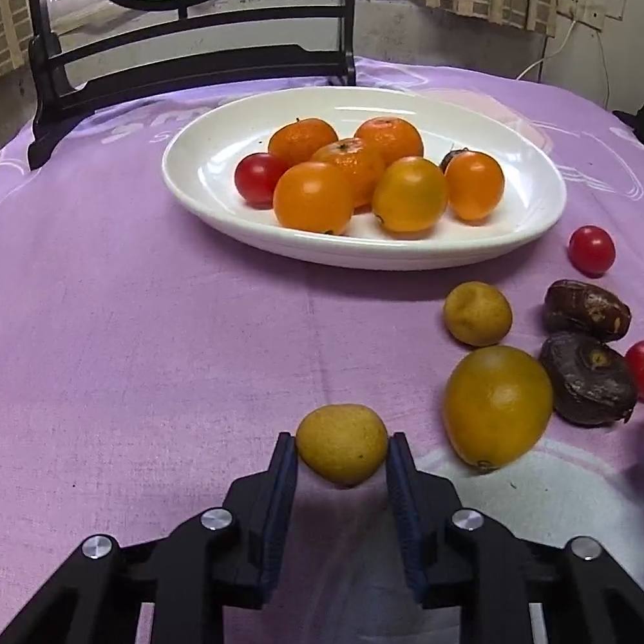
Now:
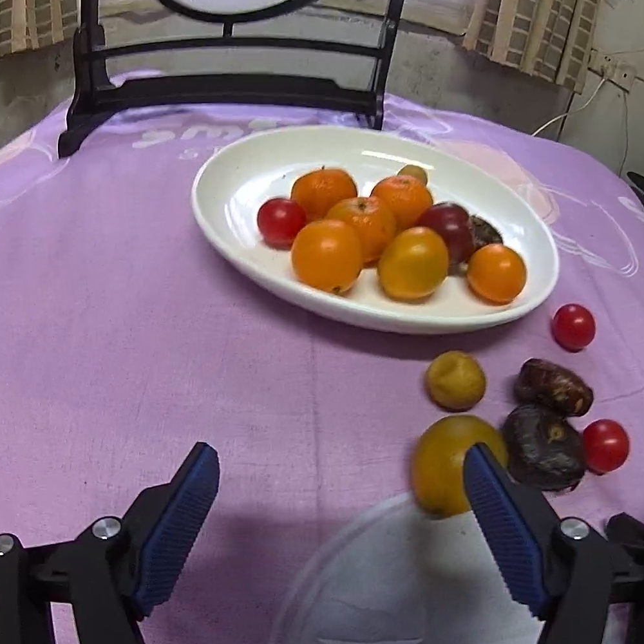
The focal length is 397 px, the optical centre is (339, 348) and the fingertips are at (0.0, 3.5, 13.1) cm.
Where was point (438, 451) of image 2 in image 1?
[473, 391]
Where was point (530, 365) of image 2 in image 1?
[557, 287]
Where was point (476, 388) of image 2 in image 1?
[501, 317]
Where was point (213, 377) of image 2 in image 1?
[203, 348]
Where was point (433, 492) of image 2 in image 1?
[475, 441]
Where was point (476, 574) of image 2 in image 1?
[533, 534]
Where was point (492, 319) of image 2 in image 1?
[506, 240]
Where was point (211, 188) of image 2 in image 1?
[184, 160]
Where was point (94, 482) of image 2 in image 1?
[83, 483]
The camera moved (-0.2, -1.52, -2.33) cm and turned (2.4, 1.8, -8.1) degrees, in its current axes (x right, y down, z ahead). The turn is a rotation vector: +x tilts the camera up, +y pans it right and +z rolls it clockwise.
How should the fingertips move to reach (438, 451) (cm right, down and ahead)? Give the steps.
In image 1: (473, 391)
Lens distortion: too large to triangulate
Depth ≈ 13.9 cm
Right of the camera ≈ 3.6 cm
Down from the camera ≈ 3.8 cm
Offset = (right, down, depth) - fingertips = (3.6, 3.8, 13.9) - (0.0, 3.5, 13.1) = (3.6, 0.3, 0.8) cm
Between the fingers? maybe
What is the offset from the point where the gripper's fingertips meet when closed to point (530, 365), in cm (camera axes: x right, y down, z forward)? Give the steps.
In image 1: (557, 287)
Lens distortion: too large to triangulate
Depth ≈ 17.9 cm
Right of the camera ≈ 9.4 cm
Down from the camera ≈ 0.8 cm
Offset = (right, down, depth) - fingertips = (9.4, 0.8, 17.9) - (0.0, 3.5, 13.1) = (9.4, -2.7, 4.8) cm
Between the fingers? no
